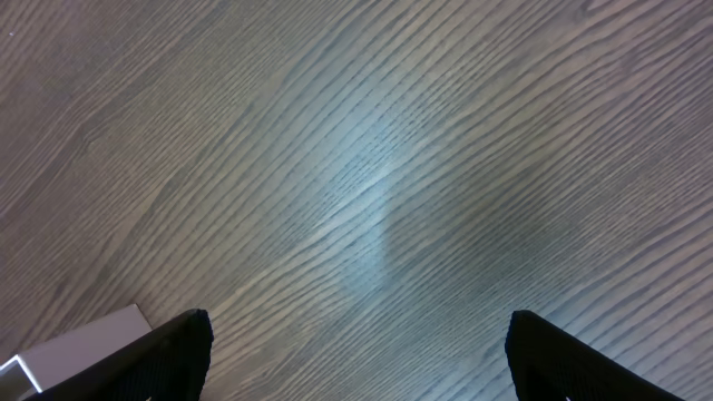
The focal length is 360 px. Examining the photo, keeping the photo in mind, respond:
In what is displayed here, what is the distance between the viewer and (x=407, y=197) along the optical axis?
0.974ft

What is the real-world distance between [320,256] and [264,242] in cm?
5.2

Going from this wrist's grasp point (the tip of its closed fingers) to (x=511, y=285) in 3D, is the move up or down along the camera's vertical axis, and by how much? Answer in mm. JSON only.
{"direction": "down", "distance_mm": 34}

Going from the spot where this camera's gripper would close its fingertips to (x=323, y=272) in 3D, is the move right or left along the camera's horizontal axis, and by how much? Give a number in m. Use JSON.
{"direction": "left", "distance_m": 0.025}

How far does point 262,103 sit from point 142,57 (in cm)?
12.8

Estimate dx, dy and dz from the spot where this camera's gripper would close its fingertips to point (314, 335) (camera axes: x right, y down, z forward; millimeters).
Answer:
(-34, 85, 221)

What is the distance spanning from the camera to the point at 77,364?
27.0 centimetres

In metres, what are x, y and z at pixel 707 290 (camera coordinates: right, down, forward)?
(0.258, 0.066, 0.261)

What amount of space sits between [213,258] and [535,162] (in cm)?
28.6

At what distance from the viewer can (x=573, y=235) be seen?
0.904 ft

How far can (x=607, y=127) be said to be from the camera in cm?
26.8

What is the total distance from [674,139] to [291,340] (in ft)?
1.115

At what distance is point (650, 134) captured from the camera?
263 millimetres

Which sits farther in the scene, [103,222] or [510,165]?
[103,222]

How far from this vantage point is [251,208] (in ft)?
1.054

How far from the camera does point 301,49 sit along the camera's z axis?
306 millimetres

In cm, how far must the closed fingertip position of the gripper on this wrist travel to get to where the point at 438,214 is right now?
21.1

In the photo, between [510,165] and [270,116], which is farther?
[270,116]

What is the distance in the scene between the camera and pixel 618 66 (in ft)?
0.868

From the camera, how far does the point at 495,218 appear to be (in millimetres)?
285

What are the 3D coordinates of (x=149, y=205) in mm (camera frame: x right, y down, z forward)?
(-192, 6, 339)

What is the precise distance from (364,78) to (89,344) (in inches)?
12.20

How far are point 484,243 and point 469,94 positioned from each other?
4.68 inches

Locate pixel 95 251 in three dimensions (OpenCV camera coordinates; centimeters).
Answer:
(-25.4, 5.1, 35.2)

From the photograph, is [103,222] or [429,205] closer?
[429,205]
